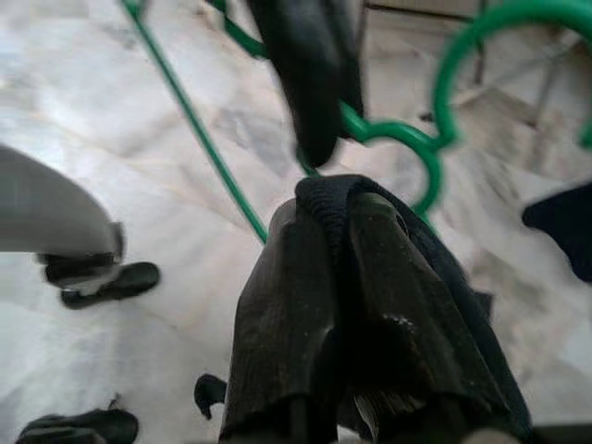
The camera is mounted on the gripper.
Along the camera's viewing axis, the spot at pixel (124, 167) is 33.5 in out.
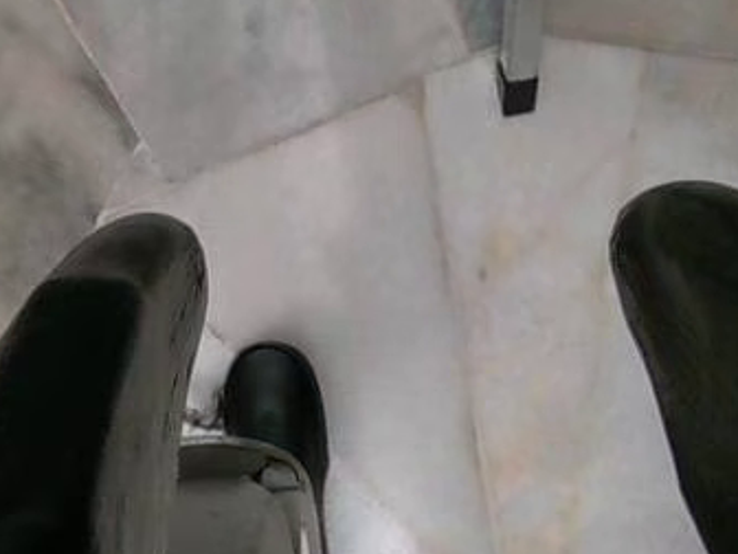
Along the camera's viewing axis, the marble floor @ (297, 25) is 22.9 in out.
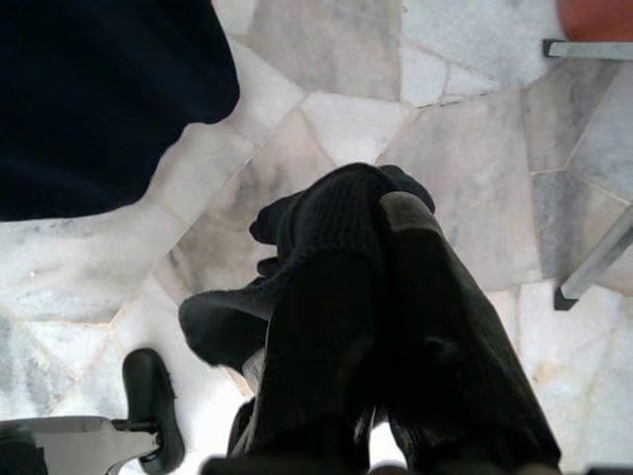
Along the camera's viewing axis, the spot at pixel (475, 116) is 24.8 in out.
